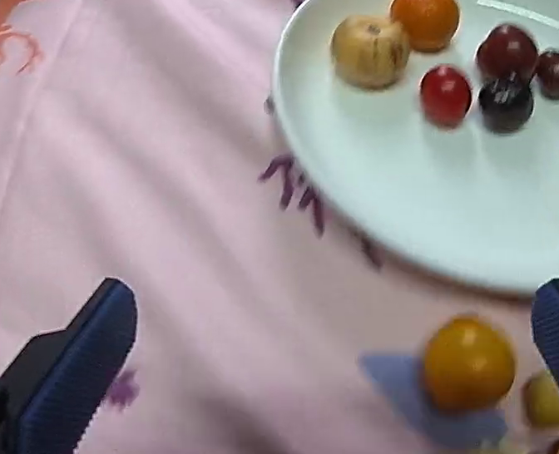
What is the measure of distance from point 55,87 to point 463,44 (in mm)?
274

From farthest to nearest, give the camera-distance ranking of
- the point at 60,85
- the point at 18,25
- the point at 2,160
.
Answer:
the point at 18,25 → the point at 60,85 → the point at 2,160

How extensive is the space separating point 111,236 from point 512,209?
20.7cm

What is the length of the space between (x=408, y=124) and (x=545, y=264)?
110mm

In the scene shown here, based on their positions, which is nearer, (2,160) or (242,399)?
(242,399)

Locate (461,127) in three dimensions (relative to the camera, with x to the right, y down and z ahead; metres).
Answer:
(0.104, -0.055, 0.276)

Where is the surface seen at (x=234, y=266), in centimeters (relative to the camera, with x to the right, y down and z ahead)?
(-2.2, 1.9, 24.3)

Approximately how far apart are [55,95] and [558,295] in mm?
305

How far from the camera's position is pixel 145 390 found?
213mm

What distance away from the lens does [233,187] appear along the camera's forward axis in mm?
266

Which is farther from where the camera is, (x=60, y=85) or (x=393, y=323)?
(x=60, y=85)

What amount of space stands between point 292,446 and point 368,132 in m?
0.168

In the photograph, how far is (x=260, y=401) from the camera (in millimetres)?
209

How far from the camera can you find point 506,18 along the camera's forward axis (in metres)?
0.317

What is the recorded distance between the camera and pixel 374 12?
311 mm

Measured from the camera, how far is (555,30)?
30.8 centimetres

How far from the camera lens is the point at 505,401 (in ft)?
0.669

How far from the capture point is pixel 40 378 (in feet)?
0.270

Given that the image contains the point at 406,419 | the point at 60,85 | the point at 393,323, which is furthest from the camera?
the point at 60,85

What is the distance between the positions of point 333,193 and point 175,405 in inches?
4.55

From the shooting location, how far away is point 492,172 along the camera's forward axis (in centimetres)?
26.0

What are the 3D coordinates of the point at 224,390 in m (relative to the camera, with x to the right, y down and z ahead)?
(-0.025, 0.071, 0.212)

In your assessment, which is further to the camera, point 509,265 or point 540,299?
point 509,265
